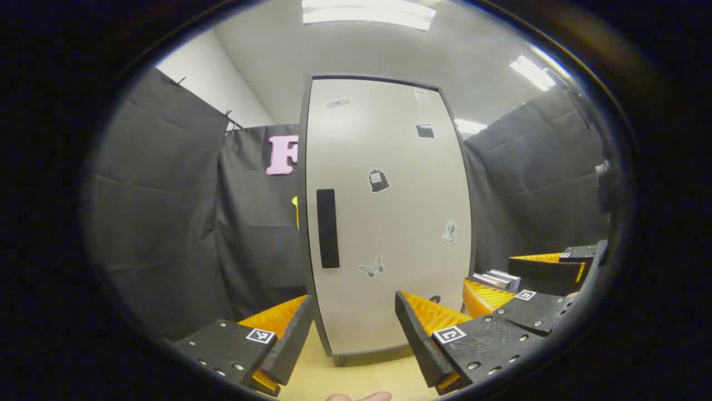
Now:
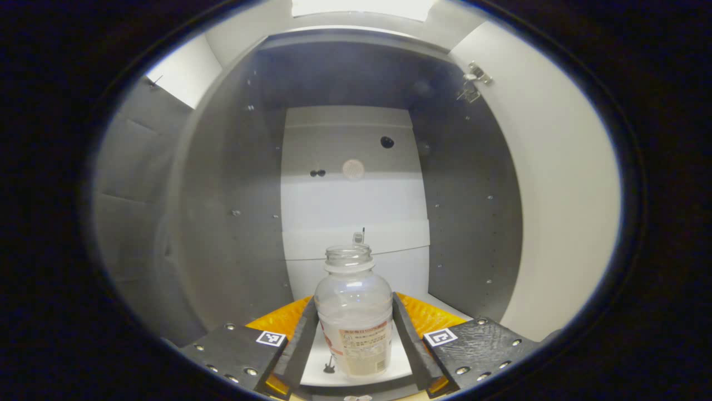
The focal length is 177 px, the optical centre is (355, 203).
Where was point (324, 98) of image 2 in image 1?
hidden
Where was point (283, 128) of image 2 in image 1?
hidden
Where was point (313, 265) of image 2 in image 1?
hidden
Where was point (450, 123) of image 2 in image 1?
hidden
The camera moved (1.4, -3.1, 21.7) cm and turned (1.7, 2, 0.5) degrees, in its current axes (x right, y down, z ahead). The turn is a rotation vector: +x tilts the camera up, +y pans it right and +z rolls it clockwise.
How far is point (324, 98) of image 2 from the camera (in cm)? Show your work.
Same point in image 1: hidden, so can't triangulate
Estimated depth ~ 35.8 cm
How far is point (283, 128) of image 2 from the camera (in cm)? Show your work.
Same point in image 1: hidden, so can't triangulate
Estimated depth ~ 36.2 cm
